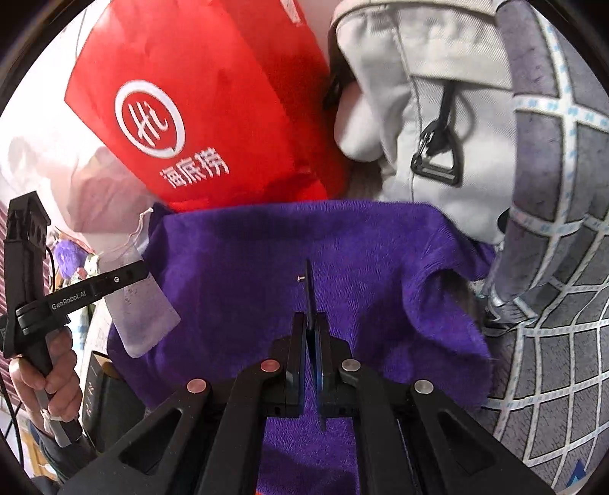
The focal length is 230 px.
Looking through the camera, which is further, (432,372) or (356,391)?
(432,372)

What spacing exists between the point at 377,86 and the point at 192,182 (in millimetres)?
182

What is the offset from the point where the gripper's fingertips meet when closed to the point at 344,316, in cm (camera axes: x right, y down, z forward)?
(2.4, 0.4, 3.1)

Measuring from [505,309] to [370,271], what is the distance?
9.7cm

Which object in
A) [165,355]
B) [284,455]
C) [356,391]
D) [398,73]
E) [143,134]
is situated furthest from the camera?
[165,355]

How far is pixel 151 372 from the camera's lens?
0.195 metres

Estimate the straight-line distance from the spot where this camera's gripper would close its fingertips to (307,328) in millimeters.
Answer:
24

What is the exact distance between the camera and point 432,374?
94 millimetres

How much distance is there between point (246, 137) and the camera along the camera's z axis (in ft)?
0.468

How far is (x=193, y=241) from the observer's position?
0.257 metres

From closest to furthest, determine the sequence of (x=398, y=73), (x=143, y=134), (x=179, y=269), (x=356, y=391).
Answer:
(x=356, y=391), (x=398, y=73), (x=143, y=134), (x=179, y=269)

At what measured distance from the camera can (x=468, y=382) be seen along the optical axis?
8.1 centimetres

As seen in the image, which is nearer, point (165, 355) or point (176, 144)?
point (176, 144)

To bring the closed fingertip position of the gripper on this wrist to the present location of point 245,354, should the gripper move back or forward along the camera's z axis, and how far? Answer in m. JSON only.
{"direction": "forward", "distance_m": 0.044}

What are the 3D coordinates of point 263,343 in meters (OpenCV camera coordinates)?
(-0.035, 0.066, 0.172)

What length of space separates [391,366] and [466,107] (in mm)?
156

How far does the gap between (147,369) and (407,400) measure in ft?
0.877

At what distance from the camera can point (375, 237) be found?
6.34 inches

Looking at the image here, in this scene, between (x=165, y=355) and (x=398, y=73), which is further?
(x=165, y=355)

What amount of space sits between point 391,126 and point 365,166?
92mm

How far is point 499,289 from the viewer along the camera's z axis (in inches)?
3.36

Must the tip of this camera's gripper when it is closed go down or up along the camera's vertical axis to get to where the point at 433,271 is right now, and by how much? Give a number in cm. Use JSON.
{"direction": "up", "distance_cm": 3.0}

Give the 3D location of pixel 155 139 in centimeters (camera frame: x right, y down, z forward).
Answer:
(-13.5, -10.5, 15.3)

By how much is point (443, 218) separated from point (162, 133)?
221mm

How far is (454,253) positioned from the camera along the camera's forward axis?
0.113m

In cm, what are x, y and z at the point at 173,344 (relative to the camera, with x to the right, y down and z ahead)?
(-14.2, 8.9, 20.4)

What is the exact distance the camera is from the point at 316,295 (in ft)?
0.576
